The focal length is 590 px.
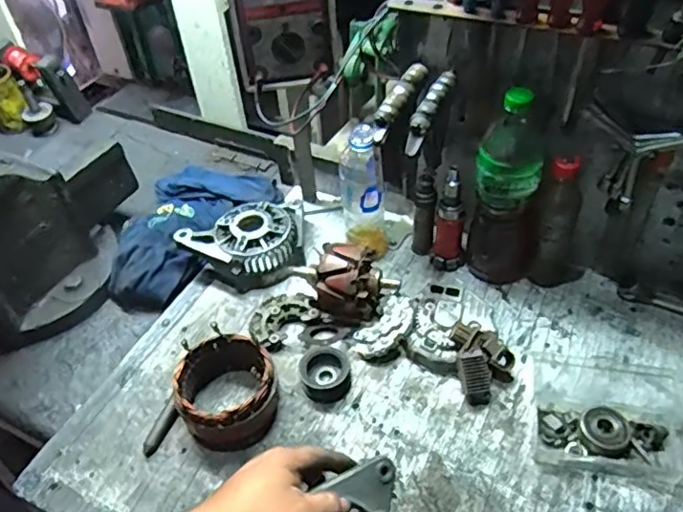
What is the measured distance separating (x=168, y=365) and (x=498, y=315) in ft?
1.417

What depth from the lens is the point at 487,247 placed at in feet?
2.552

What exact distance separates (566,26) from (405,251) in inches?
15.41

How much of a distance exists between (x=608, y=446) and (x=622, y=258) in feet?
0.850

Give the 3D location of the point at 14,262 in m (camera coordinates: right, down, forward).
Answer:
(-0.436, 0.008, 0.790)

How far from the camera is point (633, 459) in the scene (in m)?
0.623

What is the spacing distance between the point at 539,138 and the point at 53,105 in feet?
3.219

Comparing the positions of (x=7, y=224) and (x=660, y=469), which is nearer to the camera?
(x=660, y=469)

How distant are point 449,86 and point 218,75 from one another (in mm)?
667

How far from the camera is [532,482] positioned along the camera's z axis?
0.619 meters

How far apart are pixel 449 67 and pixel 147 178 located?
0.633 m

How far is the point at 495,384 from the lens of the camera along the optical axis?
70.5 cm

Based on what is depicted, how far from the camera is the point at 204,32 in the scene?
1.145 metres

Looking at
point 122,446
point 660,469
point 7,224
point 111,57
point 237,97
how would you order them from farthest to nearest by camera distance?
point 111,57 → point 237,97 → point 7,224 → point 122,446 → point 660,469

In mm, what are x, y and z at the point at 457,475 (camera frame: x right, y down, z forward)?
(124, 234, 632)

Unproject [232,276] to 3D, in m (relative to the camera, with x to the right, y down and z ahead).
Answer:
(-0.150, 0.028, 0.819)

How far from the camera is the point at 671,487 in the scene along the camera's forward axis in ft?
1.974

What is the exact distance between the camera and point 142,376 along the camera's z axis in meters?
0.751

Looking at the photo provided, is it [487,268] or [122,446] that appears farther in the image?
[487,268]

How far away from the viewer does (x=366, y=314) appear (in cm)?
78.8

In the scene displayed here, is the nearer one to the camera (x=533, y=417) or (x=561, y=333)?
(x=533, y=417)

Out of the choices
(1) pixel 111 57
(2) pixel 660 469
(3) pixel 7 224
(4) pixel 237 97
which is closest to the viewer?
(2) pixel 660 469

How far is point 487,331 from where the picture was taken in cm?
70.0
